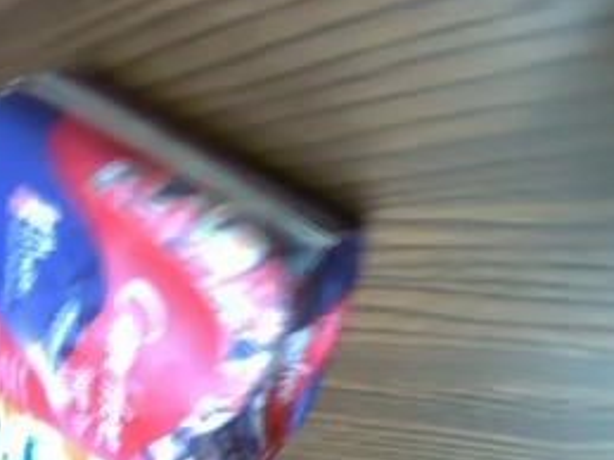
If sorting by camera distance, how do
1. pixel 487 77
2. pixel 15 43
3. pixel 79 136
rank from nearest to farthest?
pixel 487 77, pixel 79 136, pixel 15 43

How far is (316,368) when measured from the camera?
27.3 centimetres

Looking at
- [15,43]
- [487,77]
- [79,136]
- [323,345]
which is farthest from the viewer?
[15,43]

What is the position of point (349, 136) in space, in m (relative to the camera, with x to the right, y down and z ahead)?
(0.014, -0.030, 0.248)

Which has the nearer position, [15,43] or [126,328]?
[126,328]

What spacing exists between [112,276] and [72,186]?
0.029 meters

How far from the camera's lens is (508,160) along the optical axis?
0.738ft

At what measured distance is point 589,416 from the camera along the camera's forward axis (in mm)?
248

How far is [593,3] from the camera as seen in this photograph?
196mm

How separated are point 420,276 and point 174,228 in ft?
0.273

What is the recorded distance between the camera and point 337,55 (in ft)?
0.782

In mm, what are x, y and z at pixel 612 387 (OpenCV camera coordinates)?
(100, 52, 239)

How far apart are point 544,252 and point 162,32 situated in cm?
14.4

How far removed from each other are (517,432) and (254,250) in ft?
0.392

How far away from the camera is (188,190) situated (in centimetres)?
23.3

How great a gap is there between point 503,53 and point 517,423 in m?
0.130

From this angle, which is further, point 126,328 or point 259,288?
point 126,328

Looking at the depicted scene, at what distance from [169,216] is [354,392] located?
11.0 centimetres

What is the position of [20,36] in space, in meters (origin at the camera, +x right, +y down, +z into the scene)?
(-0.101, -0.069, 0.296)

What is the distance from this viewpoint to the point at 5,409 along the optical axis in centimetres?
36.0

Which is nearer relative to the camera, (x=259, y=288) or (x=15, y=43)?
(x=259, y=288)

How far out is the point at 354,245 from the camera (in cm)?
25.4

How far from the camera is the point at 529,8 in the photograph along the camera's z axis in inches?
8.06
